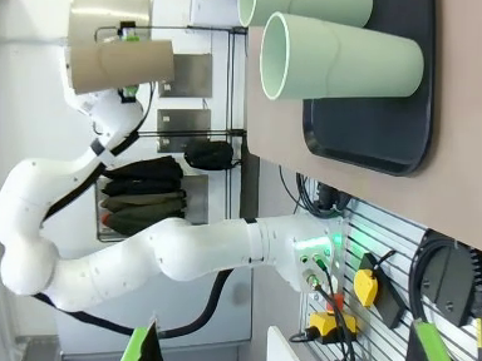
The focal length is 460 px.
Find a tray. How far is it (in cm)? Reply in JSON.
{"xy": [383, 134], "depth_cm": 54.2}
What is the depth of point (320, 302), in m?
1.007
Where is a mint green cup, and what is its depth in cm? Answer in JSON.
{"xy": [313, 58], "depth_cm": 40.4}
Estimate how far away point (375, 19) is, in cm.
53.3
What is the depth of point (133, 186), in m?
3.882
